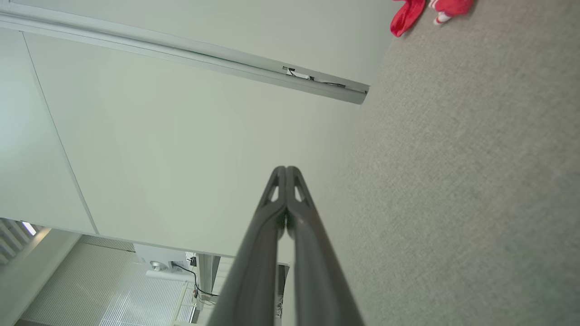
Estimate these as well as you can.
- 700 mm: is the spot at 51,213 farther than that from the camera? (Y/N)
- Y
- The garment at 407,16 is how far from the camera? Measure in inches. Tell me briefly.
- In camera coordinates, the garment at 407,16 has a depth of 10.8 in.
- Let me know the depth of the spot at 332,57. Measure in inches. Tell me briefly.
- Along the camera's viewing axis, the spot at 332,57 is 24.3 in out.
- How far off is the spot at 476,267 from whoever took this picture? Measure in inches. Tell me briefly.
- Looking through the camera, the spot at 476,267 is about 5.5 in away.
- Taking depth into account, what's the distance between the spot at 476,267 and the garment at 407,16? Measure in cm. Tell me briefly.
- The distance from the spot at 476,267 to the garment at 407,16 is 28.6 cm.
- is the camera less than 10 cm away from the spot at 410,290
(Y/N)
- N
